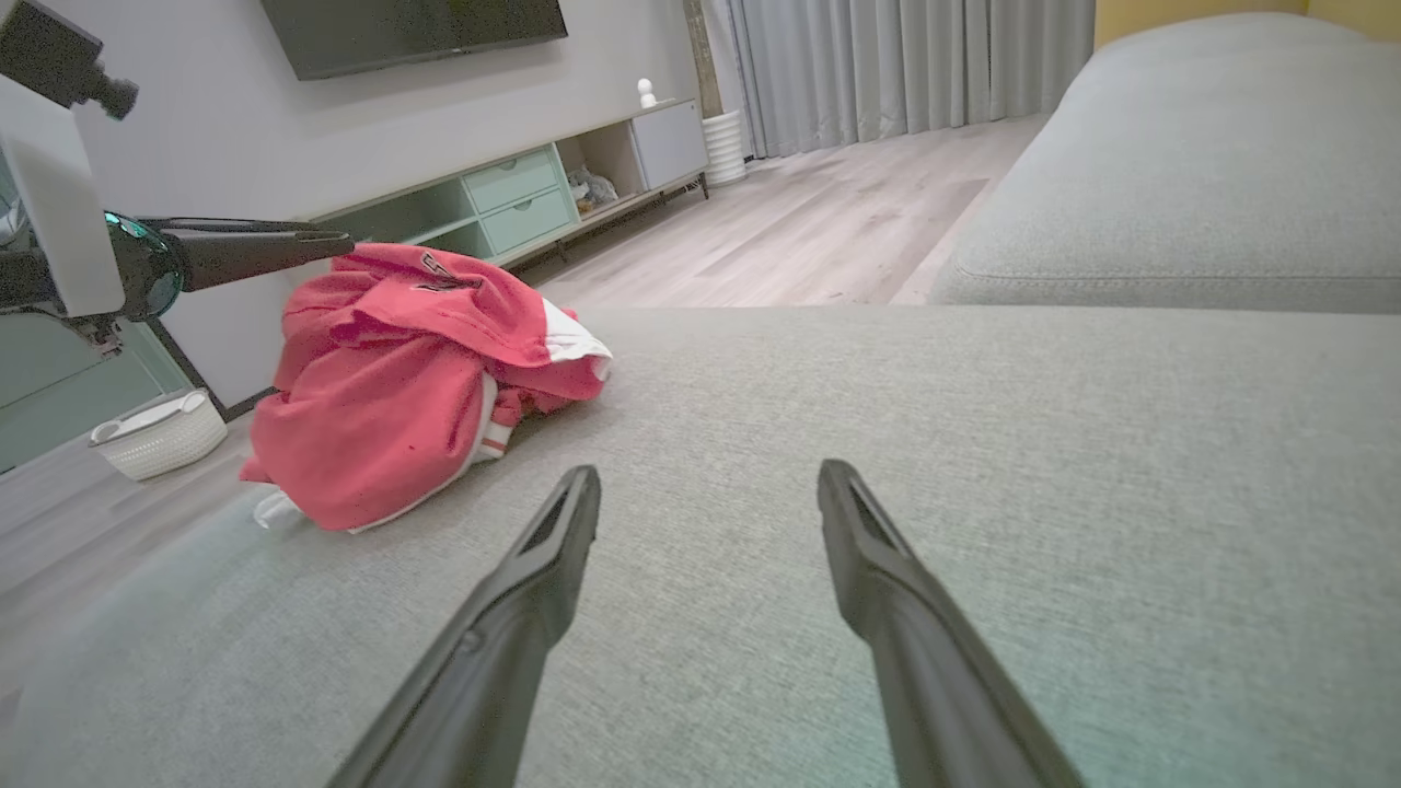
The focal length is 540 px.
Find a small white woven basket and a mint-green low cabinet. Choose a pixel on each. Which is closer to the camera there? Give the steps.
Small white woven basket: pixel (164, 443), depth ≈ 150.6 cm
Mint-green low cabinet: pixel (516, 192), depth ≈ 206.2 cm
Depths: 150.6 < 206.2
Answer: small white woven basket
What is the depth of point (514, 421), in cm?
28.4
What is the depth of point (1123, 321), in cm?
26.1
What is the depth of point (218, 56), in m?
1.567
